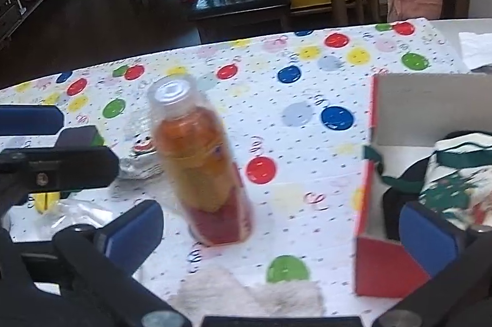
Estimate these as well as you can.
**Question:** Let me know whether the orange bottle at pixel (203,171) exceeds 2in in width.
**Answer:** Yes

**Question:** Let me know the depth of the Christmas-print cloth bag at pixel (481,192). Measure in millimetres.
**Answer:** Depth: 310mm.

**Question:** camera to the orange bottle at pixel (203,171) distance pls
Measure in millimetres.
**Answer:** Maybe 342mm.

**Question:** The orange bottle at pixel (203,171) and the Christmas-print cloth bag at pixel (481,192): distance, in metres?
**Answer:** 0.241m

